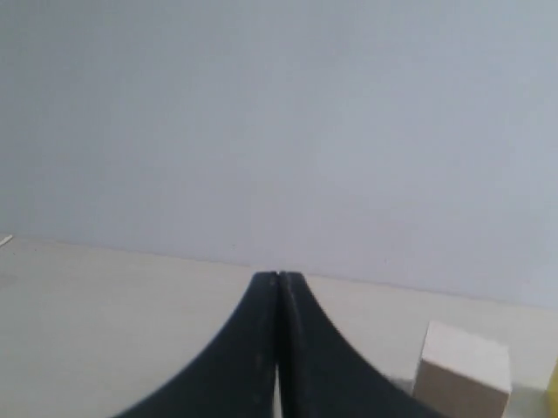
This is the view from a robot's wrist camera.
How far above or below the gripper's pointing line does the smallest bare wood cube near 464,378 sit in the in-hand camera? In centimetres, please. A correction of 23.0 cm down.
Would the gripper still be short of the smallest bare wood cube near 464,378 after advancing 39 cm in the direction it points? Nope.
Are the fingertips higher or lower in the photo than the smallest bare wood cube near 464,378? The fingertips are higher in the photo.
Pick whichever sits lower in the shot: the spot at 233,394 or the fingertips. The spot at 233,394 is lower in the shot.
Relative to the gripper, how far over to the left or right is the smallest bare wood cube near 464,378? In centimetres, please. Maybe 16.9 cm right.
